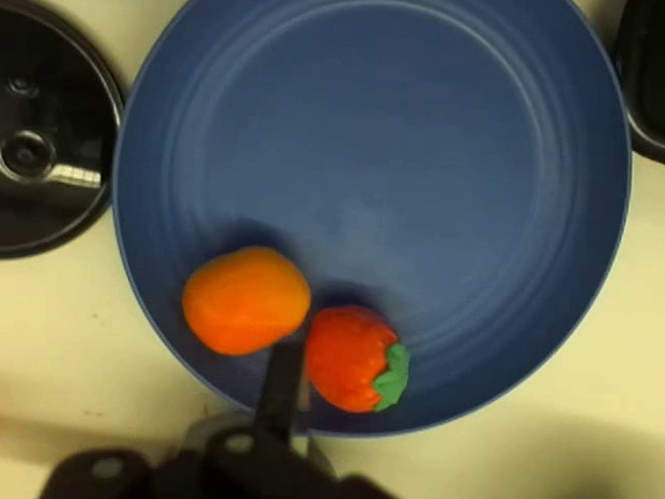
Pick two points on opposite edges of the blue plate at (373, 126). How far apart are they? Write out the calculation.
Physical span ~ 24.9 cm
Opposite edges: (134, 91), (612, 257)
Span in the image = sqrt((612 - 134)**2 + (257 - 91)**2) = 506 px
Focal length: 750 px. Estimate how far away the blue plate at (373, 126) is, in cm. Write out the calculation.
Depth = focal length * physical span / span in the image = 750 * 24.9 / 506 = 36.9 cm
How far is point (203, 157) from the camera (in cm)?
36.0
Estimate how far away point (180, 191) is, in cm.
36.0
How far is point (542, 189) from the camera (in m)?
0.40
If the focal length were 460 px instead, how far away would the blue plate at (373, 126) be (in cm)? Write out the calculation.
Depth = focal length * physical span / span in the image = 460 * 24.9 / 506 = 22.6 cm
